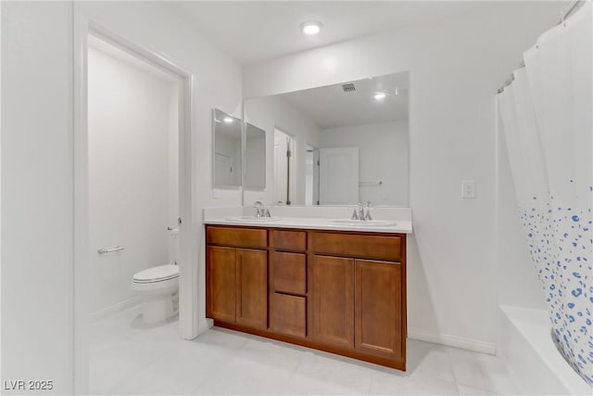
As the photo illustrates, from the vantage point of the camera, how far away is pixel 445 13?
1.92 metres

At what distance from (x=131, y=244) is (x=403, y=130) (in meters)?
2.68

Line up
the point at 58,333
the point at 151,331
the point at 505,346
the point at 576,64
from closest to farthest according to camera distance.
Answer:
the point at 576,64
the point at 58,333
the point at 505,346
the point at 151,331

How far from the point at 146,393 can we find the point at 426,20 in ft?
9.60

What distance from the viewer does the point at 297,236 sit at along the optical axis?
1.83 metres

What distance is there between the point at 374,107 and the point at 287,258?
4.54 feet

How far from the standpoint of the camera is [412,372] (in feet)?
5.37

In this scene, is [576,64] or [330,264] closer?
[576,64]

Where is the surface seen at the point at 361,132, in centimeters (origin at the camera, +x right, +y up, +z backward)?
(55, 55, -230)

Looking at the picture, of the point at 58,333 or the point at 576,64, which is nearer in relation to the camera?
the point at 576,64

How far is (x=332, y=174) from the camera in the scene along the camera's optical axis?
239 cm

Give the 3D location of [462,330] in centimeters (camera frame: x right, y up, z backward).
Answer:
(116, -92, -192)

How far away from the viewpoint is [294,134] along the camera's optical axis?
2.53 meters

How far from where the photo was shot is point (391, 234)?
159 cm

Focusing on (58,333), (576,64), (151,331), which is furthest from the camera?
(151,331)

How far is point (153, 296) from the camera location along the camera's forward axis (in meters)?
2.24

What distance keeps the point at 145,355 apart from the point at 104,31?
194cm

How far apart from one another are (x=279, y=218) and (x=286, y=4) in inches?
61.9

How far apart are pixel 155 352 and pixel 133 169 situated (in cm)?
172

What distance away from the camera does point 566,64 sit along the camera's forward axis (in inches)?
38.4

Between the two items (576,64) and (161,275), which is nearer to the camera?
(576,64)

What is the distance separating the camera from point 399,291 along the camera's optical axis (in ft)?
5.12

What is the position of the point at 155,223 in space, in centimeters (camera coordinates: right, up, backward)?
(-151, -28, -294)
